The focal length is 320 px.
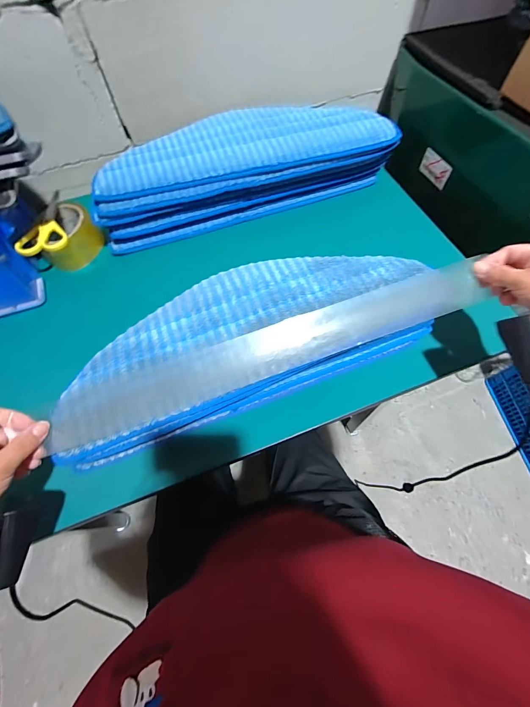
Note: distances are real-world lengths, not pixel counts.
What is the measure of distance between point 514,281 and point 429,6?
628 millimetres

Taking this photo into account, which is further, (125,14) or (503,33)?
(503,33)

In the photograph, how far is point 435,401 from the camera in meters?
1.161

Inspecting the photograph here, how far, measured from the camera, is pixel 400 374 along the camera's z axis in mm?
460

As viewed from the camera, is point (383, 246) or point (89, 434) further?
point (383, 246)

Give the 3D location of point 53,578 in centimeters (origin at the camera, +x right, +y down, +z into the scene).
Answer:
(-61.3, 65.3, 91.5)

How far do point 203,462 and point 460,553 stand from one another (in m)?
0.981

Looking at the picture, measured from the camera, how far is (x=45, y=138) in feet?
1.777

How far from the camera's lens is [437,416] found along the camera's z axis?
1138mm

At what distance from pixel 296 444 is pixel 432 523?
0.687 m

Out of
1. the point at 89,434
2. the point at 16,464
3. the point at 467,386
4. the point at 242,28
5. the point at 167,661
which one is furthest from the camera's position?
the point at 467,386

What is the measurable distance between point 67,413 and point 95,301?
32.4 cm

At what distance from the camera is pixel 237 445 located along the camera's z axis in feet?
1.341

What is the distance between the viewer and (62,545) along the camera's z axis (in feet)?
3.123

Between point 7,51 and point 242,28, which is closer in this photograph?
point 7,51

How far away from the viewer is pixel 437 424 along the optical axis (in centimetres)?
112.4

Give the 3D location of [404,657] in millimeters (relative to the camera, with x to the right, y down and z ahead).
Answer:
(76, 165, 171)

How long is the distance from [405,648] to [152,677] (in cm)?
14.7

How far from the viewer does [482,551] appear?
0.961 m

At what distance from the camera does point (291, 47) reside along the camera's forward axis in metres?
0.598

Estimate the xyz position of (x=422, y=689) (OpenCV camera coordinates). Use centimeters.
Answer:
(7.9, 16.9, 15.9)

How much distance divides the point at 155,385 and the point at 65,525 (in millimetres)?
198

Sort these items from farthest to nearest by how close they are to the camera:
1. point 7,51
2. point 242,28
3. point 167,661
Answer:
point 242,28 → point 7,51 → point 167,661
